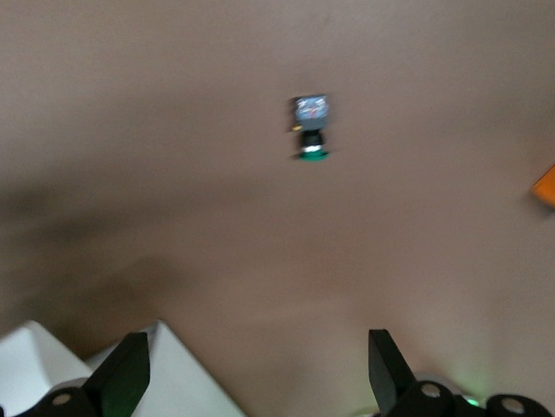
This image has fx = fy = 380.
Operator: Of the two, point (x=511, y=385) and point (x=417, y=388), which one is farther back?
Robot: point (x=511, y=385)
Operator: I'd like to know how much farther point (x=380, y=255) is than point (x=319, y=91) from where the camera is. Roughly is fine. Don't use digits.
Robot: one hundred three millimetres
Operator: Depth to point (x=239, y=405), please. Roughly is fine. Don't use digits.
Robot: six hundred sixty millimetres
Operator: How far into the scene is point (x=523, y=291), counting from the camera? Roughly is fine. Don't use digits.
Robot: six hundred twenty millimetres
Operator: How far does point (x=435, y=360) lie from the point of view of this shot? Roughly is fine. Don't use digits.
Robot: six hundred sixty-four millimetres
